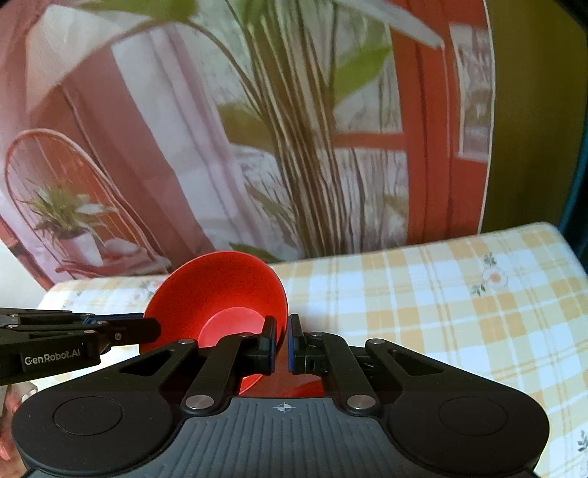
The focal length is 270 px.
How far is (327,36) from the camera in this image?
0.626 feet

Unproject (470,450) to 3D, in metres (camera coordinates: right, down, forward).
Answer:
(0.037, 0.038, 0.034)

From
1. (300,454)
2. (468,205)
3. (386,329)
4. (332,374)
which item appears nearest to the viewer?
(300,454)

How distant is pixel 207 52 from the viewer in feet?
0.707

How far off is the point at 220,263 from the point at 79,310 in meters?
0.372

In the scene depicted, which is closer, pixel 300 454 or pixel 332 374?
pixel 300 454

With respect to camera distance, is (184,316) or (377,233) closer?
(184,316)

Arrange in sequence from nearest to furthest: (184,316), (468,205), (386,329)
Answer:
(184,316), (386,329), (468,205)

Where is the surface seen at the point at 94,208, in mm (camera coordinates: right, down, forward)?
(-334, -89, 404)

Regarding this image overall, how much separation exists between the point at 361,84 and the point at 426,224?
19.2 centimetres

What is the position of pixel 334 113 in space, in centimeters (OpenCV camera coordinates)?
(5.4, -14.8, 24.9)

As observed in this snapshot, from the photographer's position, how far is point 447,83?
0.196m

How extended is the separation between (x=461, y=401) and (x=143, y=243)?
514mm

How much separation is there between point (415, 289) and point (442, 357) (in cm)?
7.9

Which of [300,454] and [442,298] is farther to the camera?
[442,298]

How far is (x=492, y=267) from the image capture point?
23.6 centimetres

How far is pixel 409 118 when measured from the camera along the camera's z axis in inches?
9.27

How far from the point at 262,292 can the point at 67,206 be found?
0.469 m

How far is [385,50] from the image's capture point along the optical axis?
0.623ft

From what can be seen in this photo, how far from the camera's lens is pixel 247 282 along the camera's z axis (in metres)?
0.210

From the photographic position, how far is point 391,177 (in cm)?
28.4

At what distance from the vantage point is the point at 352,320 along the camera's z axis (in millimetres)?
252

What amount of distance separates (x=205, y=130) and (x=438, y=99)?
0.261 meters
